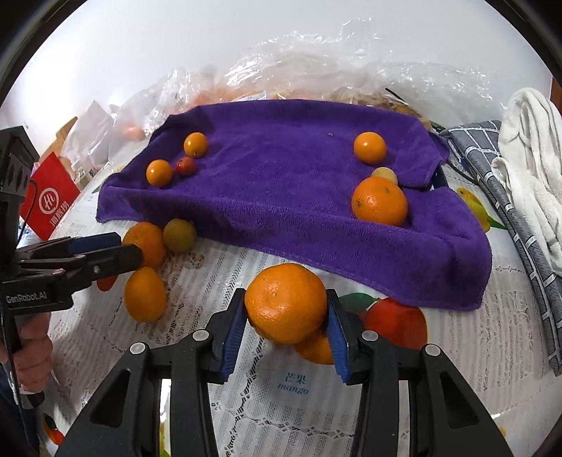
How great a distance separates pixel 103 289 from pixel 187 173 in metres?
0.148

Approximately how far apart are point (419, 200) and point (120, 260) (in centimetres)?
23.2

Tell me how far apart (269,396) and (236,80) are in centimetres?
38.5

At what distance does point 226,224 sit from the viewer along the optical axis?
0.143 metres

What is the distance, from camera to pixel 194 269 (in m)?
0.150

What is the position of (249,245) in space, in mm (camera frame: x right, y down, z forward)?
(-25, 4, 151)

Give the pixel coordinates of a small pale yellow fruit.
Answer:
(384, 173)

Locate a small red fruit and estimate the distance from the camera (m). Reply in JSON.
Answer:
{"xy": [185, 166], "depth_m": 0.205}

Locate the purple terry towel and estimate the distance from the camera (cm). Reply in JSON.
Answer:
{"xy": [299, 196], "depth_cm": 17.5}

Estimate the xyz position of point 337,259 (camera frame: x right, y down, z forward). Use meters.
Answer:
(0.032, 0.013, 0.129)

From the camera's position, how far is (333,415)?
8.5 cm

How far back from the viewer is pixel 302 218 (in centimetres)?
12.1

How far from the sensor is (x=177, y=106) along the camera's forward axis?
0.945 feet

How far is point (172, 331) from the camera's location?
122 millimetres

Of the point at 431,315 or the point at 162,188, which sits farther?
the point at 162,188

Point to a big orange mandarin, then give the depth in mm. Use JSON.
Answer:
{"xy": [379, 201], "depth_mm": 131}

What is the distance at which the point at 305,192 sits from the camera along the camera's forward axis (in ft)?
0.583

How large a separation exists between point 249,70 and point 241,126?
10.5 cm

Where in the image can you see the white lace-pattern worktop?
[481,351]

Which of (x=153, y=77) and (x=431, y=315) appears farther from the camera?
(x=153, y=77)

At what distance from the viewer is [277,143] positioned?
0.767 ft

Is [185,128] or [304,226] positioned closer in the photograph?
[304,226]
